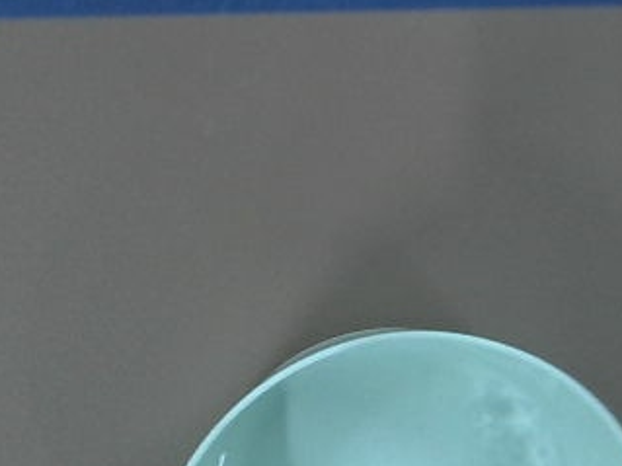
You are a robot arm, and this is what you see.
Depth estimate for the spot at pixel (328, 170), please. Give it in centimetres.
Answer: 23.9 centimetres
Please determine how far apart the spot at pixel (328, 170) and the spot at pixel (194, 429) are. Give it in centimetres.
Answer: 8.0 centimetres
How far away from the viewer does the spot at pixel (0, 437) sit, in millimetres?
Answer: 246 millimetres
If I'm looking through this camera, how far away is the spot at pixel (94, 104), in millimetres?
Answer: 232 millimetres
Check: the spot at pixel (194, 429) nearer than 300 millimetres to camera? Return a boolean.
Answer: true
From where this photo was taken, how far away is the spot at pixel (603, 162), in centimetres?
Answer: 24.4 centimetres
